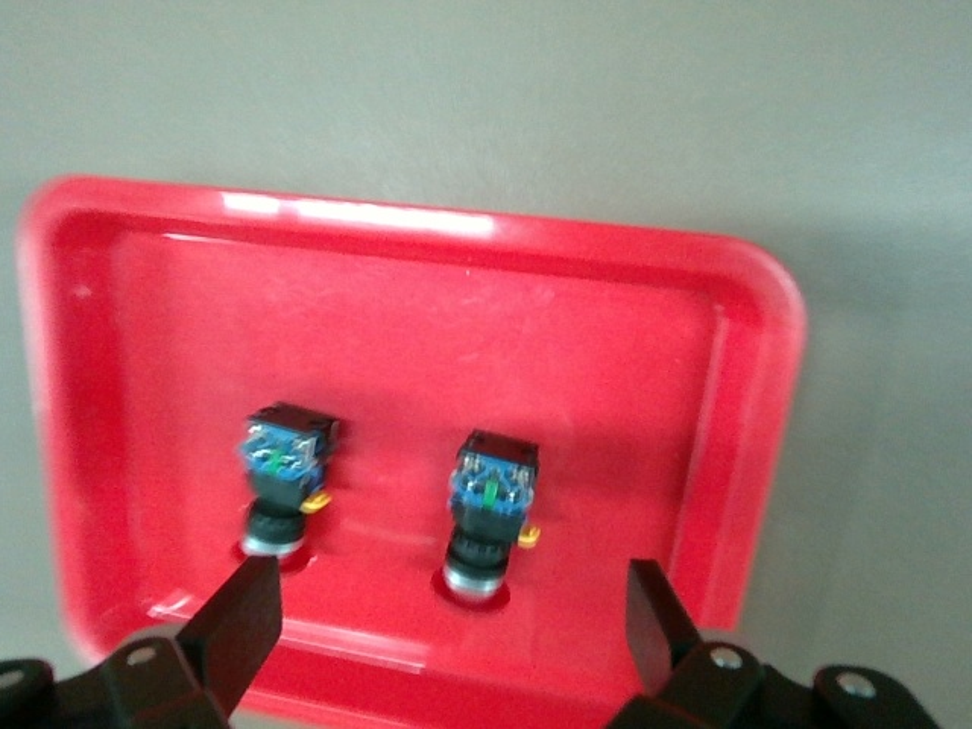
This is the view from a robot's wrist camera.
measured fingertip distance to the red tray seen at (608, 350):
0.137 meters
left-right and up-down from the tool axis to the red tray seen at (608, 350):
0.063 meters to the right, 0.063 meters up
